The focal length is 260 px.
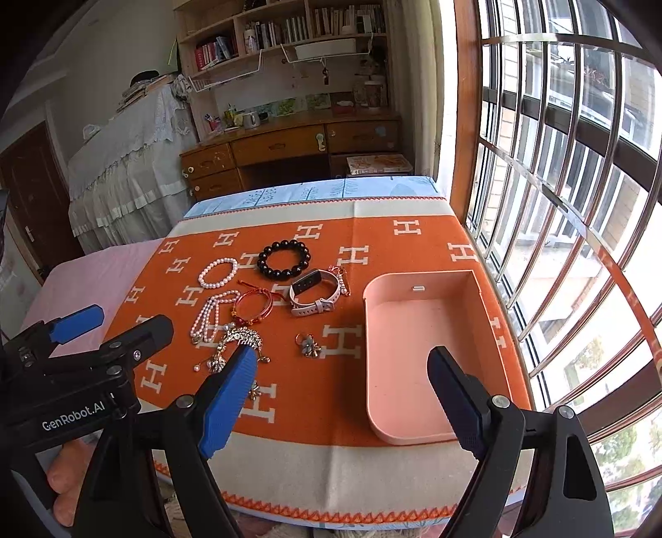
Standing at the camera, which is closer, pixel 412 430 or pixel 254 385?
pixel 412 430

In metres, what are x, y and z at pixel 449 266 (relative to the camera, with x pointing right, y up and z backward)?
(0.158, 0.027, -0.348)

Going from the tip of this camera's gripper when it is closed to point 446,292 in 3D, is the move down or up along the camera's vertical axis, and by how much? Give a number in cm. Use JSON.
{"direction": "up", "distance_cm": 2.7}

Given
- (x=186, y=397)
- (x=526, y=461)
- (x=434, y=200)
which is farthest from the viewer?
(x=434, y=200)

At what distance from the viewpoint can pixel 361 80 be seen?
114.8 centimetres

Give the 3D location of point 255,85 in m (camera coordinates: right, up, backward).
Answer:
(-0.572, 1.311, -1.210)

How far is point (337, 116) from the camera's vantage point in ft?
3.397

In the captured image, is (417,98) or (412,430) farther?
(417,98)

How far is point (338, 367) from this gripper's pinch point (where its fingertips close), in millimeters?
144

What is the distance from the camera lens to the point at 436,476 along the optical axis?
0.169 meters

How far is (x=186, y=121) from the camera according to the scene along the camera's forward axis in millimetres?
1111

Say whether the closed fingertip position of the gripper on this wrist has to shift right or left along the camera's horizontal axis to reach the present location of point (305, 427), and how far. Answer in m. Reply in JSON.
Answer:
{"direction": "left", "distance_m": 0.037}

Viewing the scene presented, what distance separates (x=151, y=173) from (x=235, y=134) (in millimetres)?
552

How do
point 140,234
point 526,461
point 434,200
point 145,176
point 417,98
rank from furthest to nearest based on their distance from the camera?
point 140,234, point 145,176, point 417,98, point 434,200, point 526,461

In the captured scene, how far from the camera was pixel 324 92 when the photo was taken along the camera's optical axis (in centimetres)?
127.4

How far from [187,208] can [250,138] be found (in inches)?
25.01

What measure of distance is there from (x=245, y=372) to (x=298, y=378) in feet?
0.572

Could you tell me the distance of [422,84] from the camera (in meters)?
0.522

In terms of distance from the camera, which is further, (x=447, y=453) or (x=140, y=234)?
(x=140, y=234)

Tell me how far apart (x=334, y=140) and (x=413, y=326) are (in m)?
1.060

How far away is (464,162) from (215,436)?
3.397ft

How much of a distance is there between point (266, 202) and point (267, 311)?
1.099ft

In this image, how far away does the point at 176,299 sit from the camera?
1.198ft

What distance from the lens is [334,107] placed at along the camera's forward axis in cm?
122.2

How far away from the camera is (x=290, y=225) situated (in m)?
0.470

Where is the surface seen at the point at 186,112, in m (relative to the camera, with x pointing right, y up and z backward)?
(-0.972, 1.077, -1.081)

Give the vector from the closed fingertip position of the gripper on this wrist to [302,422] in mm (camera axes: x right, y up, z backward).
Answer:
(-40, -100, -94)
